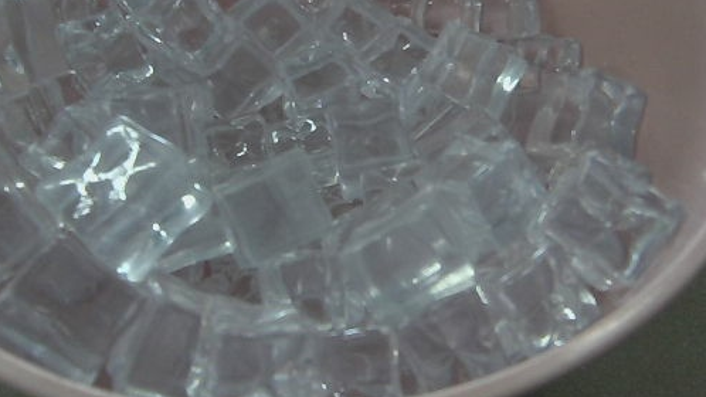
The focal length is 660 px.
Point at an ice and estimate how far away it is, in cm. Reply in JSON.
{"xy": [65, 306], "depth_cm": 12.0}
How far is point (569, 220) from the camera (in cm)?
13.0
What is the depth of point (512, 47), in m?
0.203
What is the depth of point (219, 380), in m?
0.112
